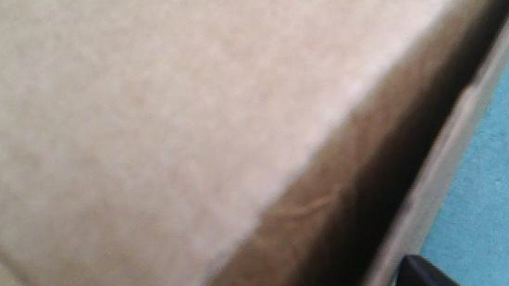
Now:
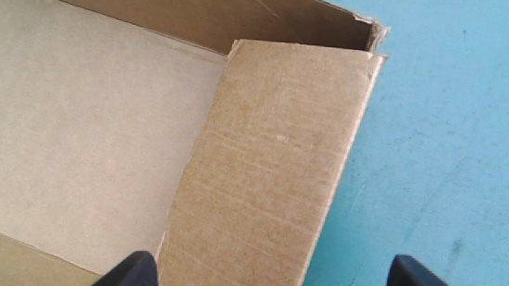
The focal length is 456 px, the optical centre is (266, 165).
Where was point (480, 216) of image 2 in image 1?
out of view
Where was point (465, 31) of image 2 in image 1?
out of view
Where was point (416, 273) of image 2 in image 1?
on the gripper
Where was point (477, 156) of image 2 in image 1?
out of view
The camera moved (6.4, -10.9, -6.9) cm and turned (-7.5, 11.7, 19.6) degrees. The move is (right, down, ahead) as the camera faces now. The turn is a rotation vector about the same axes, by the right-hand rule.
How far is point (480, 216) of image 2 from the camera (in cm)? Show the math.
In image 1: out of view, so can't triangulate
Depth ~ 30.0 cm
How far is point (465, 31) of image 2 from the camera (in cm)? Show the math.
In image 1: out of view, so can't triangulate
Depth ~ 30.9 cm
